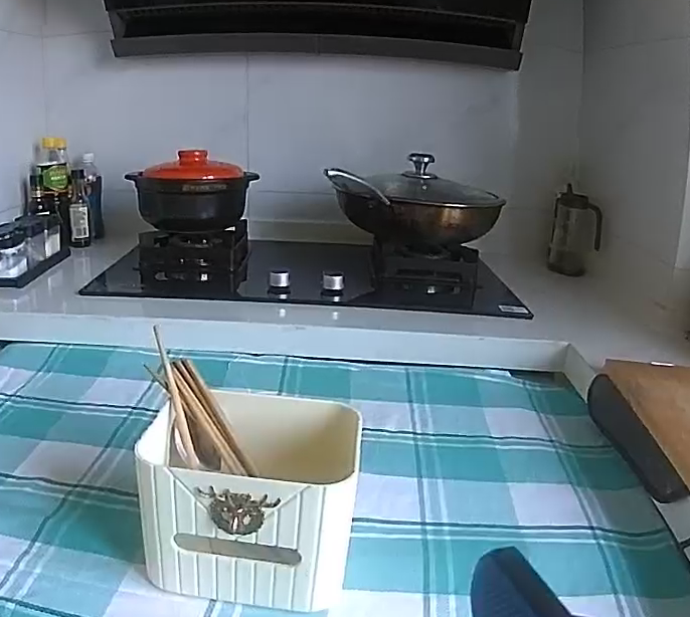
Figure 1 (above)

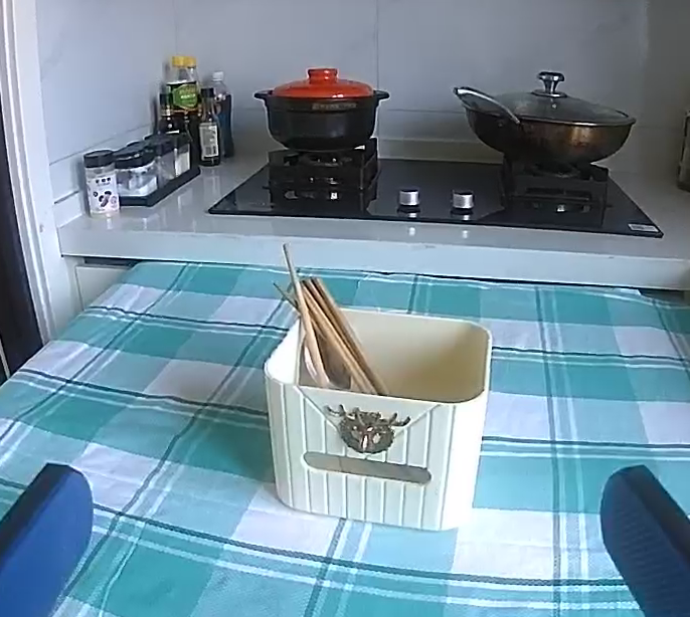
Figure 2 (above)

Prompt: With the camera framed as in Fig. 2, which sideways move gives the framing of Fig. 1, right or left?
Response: Right

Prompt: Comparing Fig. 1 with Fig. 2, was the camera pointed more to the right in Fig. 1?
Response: Yes

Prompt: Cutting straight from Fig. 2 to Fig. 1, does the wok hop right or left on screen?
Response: Left

